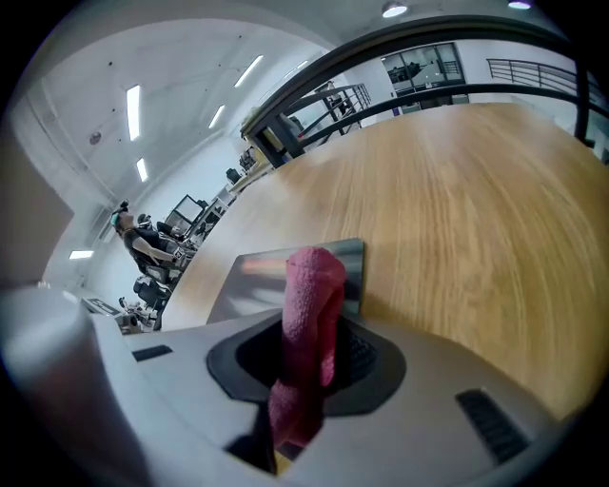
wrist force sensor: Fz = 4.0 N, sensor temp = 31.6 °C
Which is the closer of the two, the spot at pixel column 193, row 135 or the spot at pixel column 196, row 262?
spot at pixel column 196, row 262

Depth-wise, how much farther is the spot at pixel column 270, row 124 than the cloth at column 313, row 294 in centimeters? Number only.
45.0

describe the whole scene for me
A gripper is holding a pinkish-red cloth over a light wooden table, with a dark, shiny flat panel lying on the table just behind it. On the left, someone in dark clothing with something on their head is seated near desks and monitors. The room has white walls and ceiling lights, with black railings toward the back.

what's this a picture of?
A wide-angle view from a gripper holding a reddish-pink cloth at a wooden table in an office-like room.

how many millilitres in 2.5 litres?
2.5 litres is 2500 millilitres.

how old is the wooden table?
Can't tell the table's age from a photo.

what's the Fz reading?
4.0 N

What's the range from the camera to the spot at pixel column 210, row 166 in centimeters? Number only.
407.0

